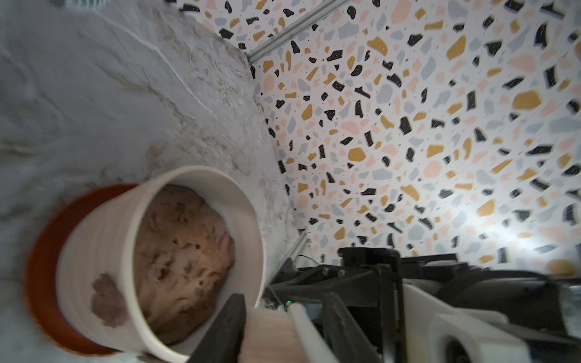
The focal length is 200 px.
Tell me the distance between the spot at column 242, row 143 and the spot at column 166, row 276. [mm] 452 millimetres
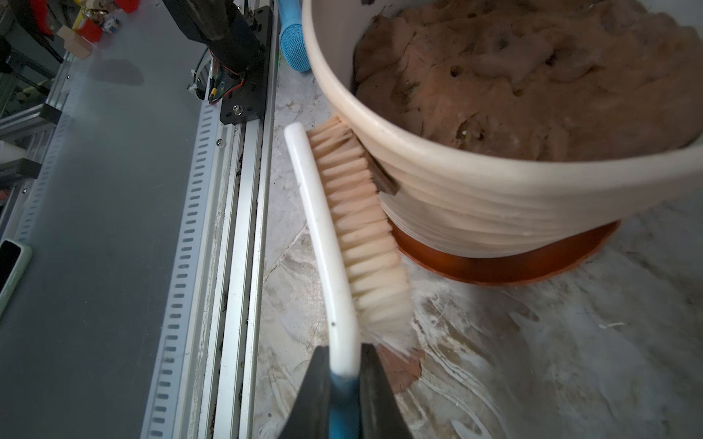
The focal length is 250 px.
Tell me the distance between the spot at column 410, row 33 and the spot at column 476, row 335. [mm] 217 millimetres
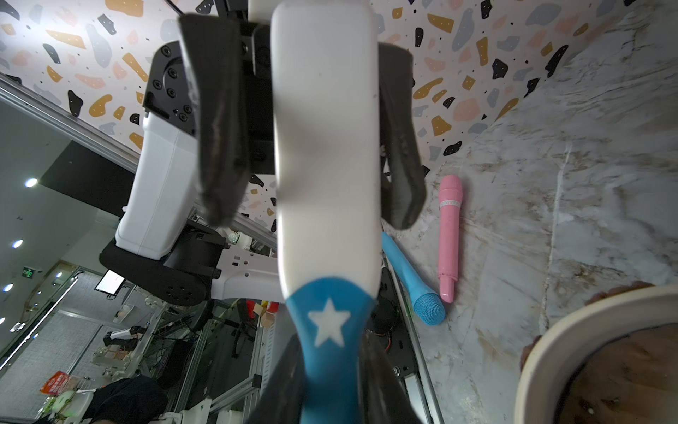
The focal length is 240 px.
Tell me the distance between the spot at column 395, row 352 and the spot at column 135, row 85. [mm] 710 millimetres
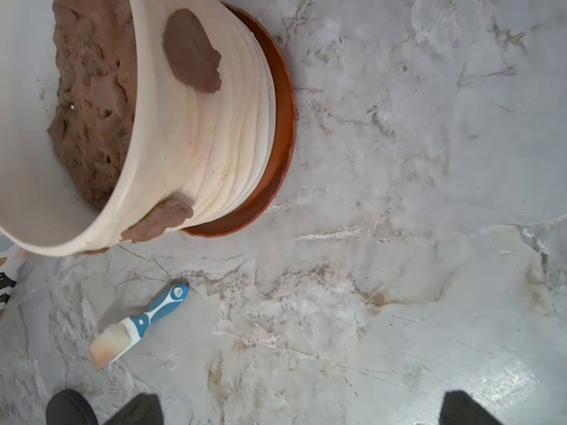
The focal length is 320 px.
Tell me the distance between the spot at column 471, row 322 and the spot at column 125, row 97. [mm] 327 millimetres
